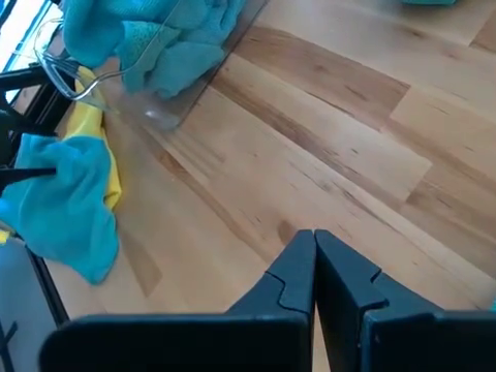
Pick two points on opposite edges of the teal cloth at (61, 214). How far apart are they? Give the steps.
True size ~ 16.3 cm
Endpoints: (43, 257), (94, 137)
Size in the image = sqrt((94 - 43)**2 + (257 - 137)**2) = 130 px
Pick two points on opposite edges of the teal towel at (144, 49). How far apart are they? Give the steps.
True size ~ 15.4 cm
Endpoints: (66, 49), (221, 49)
Size in the image = 221 - 66 = 155 px
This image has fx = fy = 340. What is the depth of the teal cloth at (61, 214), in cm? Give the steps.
Depth = focal length * true size / size in the image = 340 * 16.3 / 130 = 42.6 cm
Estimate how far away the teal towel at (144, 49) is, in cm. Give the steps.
Depth = focal length * true size / size in the image = 340 * 15.4 / 155 = 33.8 cm
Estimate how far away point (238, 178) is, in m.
0.32
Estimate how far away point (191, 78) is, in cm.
35.8
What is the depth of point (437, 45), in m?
0.26
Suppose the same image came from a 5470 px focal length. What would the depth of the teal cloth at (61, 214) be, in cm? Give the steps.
Depth = focal length * true size / size in the image = 5470 * 16.3 / 130 = 685.9 cm
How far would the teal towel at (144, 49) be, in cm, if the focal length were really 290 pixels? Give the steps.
Depth = focal length * true size / size in the image = 290 * 15.4 / 155 = 28.8 cm
